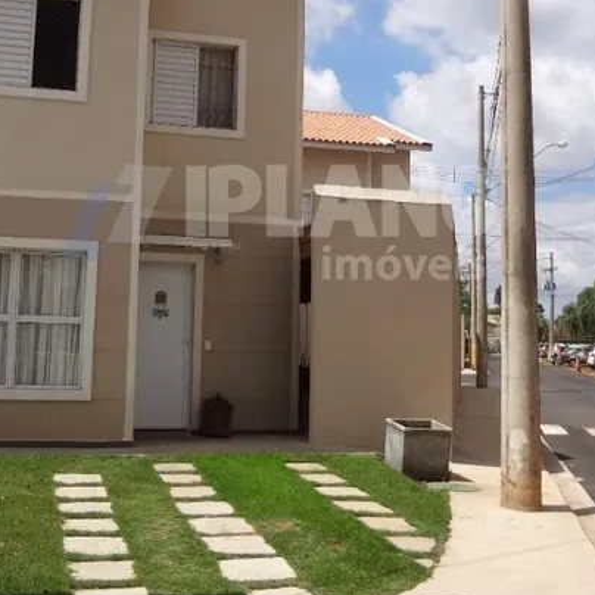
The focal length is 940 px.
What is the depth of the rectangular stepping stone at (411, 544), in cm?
731.8
